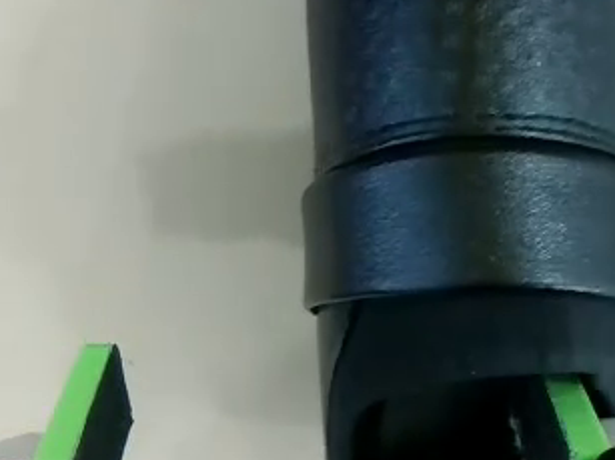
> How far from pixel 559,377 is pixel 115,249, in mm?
148
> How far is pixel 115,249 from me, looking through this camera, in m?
0.219
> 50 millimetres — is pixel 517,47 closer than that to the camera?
No.
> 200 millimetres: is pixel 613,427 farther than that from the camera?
No.
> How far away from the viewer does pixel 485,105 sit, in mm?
108
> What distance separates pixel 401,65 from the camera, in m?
0.114
